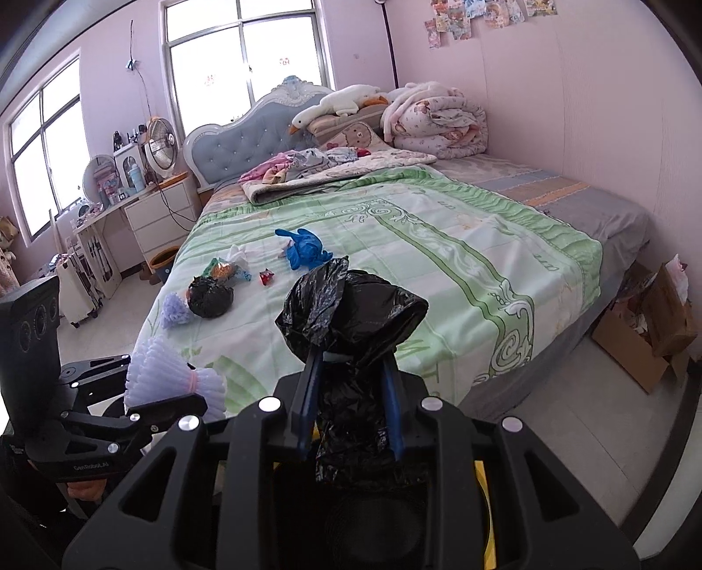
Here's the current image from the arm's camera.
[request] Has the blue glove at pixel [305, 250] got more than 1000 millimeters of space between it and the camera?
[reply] no
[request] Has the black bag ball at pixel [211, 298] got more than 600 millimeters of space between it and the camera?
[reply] no
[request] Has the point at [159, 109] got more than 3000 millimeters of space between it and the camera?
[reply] no
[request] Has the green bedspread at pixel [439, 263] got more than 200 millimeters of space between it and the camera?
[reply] yes
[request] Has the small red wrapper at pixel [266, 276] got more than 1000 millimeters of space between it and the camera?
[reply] no
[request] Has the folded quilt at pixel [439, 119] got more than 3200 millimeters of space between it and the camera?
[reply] no
